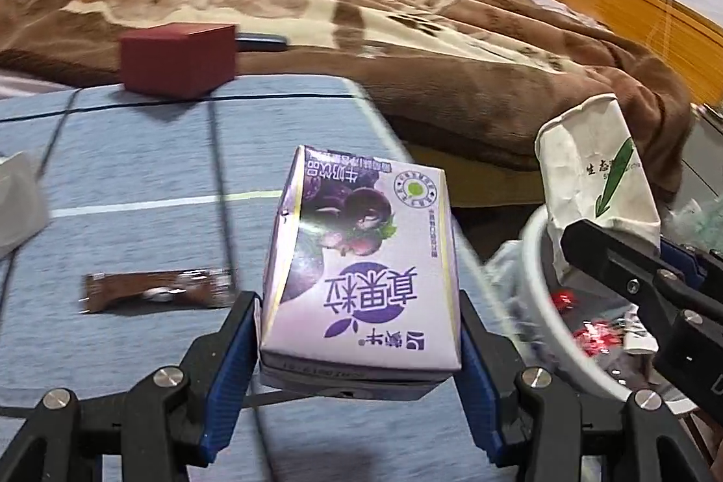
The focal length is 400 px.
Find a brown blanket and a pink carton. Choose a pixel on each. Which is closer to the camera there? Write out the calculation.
Brown blanket: at (462, 66), depth ≈ 68.3 cm
Pink carton: at (361, 312), depth ≈ 9.3 cm
Depths: 9.3 < 68.3
Closer to the camera: pink carton
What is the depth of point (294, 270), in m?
0.098
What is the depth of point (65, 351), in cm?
16.9
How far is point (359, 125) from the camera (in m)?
0.392
